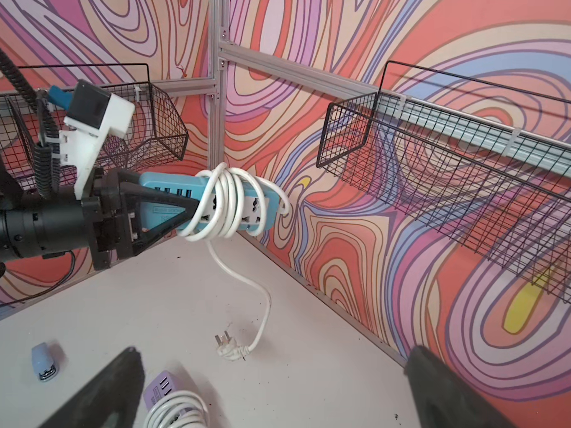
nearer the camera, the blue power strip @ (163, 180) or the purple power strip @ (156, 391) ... the blue power strip
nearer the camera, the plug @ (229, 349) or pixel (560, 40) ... pixel (560, 40)
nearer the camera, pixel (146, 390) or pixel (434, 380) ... pixel (434, 380)
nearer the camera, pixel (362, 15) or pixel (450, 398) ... pixel (450, 398)
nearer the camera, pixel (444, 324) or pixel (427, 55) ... pixel (427, 55)
